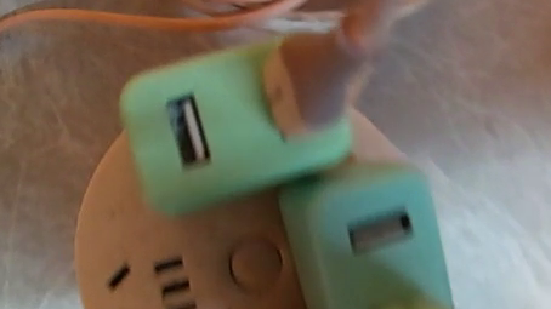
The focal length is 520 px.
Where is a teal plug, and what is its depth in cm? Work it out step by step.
Position in the image: (208, 144)
Opposite edges: (214, 55), (256, 189)
Apparent span = √((256 - 214)² + (189 - 55)²) = 140 px
Real span ≈ 2.5 cm
Distance from the camera = focal length · real span / apparent span = 520 · 2.5 / 140 = 9.3 cm
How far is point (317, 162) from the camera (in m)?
0.093
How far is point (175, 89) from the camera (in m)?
0.086
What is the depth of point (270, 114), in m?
0.089
